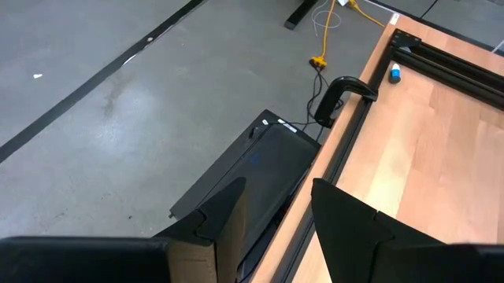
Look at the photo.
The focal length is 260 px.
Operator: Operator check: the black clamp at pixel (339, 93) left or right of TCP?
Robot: Easy: right.
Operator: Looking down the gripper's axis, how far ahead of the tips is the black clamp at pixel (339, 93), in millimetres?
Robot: Approximately 376 millimeters.
